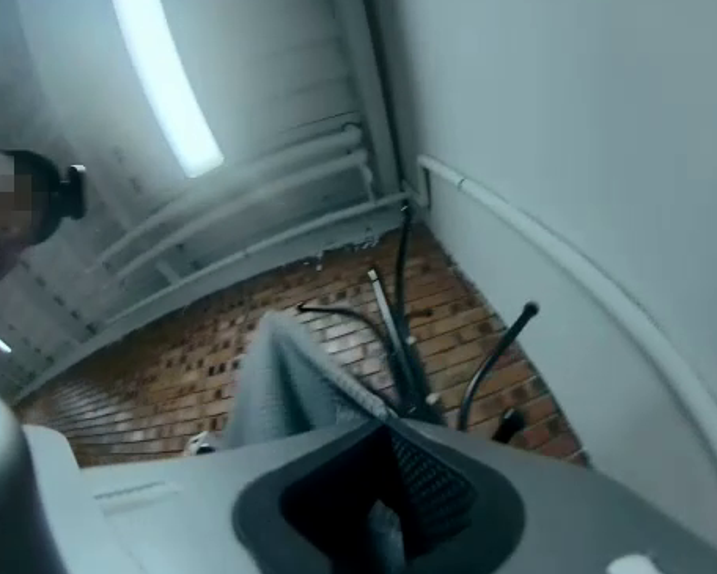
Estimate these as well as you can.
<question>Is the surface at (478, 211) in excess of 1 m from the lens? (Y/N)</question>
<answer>N</answer>
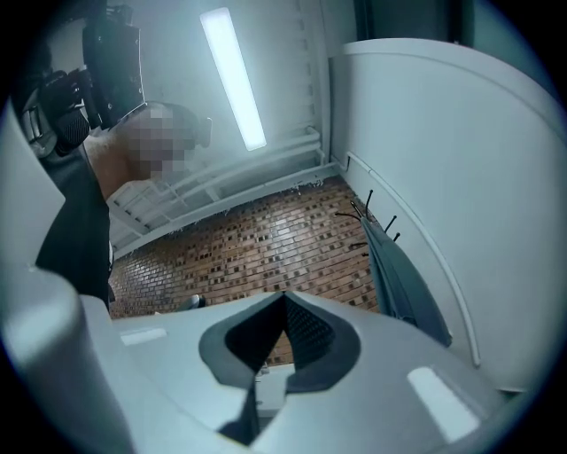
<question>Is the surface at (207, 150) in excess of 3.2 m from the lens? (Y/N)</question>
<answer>N</answer>
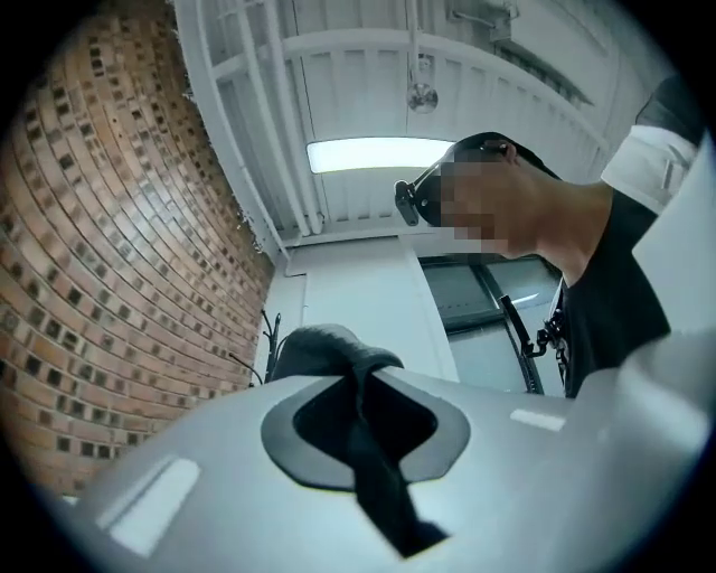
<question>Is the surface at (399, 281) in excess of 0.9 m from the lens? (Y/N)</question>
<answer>Y</answer>
